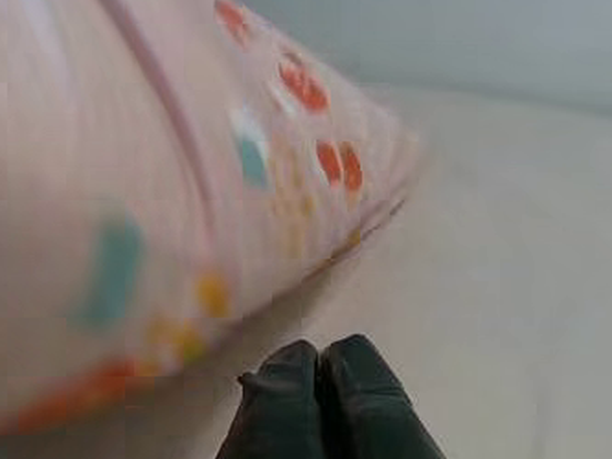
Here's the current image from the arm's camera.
For this image, determine the depth of point column 464, row 72. I need it in millimetres.
Answer:
879
Who's closer to the camera, point column 250, row 423 or point column 326, row 268?
Answer:
point column 250, row 423
does point column 366, row 237 sit further than 980 mm away from the lens
Answer:
No.
Guess how far point column 532, row 349 is from the lens. I need it in millimetres.
Answer:
425
what is distance of point column 113, row 19 to the camera
I need it in millimetres.
Answer:
205
Estimate the distance between the camera and point column 511, row 412. I need it in millimetres.
Answer:
377
Not the pixel distance, the real one: how far is point column 366, row 237 from point column 113, row 19 (millimetres)?
Answer:
361
